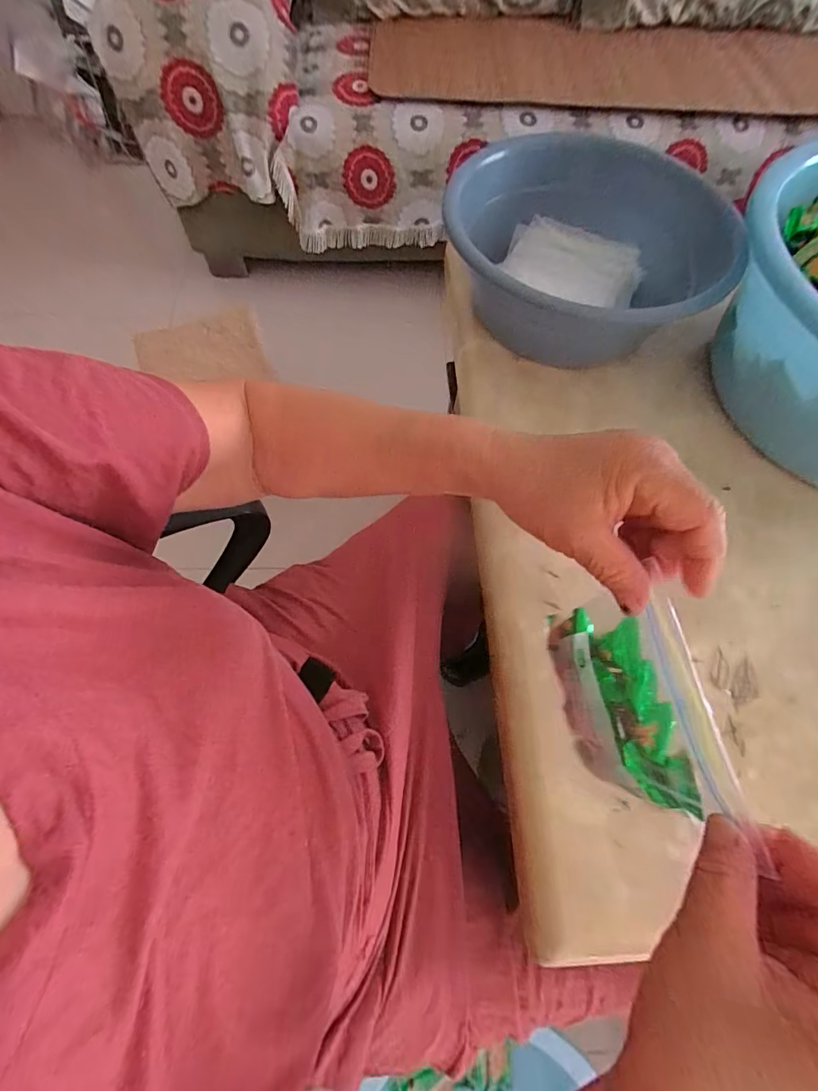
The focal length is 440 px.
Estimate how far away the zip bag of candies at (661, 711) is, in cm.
23.4
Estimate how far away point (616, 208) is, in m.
0.497
